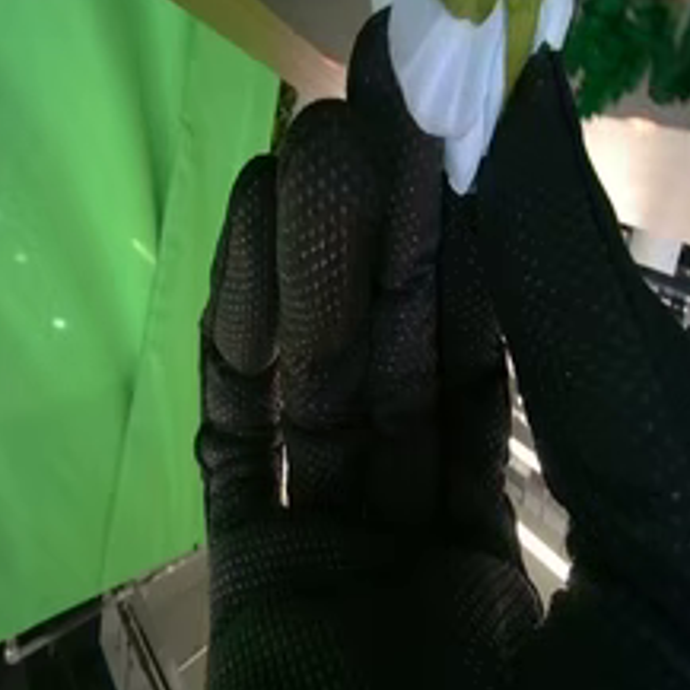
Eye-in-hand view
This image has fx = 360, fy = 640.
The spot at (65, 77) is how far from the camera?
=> Close to 88.3 centimetres.
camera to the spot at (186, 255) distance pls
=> About 124.9 centimetres.
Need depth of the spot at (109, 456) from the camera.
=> Depth: 118.4 centimetres.
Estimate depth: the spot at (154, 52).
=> 104.3 centimetres, roughly.
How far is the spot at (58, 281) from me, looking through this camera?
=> It's about 96.1 centimetres away.
